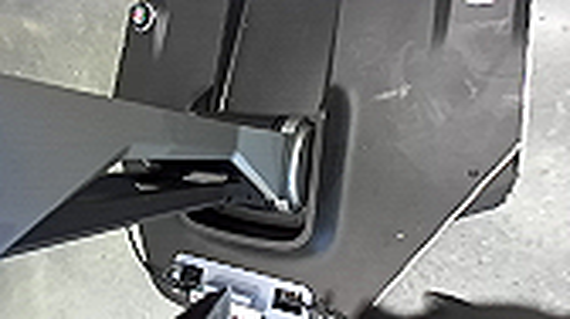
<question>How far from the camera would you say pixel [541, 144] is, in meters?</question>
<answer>Around 0.562 meters.</answer>
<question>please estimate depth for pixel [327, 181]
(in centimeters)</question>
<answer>Looks like 38.5 centimeters.</answer>
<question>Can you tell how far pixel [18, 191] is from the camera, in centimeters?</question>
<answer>Looks like 12.4 centimeters.</answer>
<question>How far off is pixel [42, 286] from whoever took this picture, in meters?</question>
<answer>Approximately 1.090 meters.</answer>
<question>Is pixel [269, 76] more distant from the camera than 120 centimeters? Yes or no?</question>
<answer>No</answer>
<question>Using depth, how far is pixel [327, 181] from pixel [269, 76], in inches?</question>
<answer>Estimated: 8.1 inches.</answer>
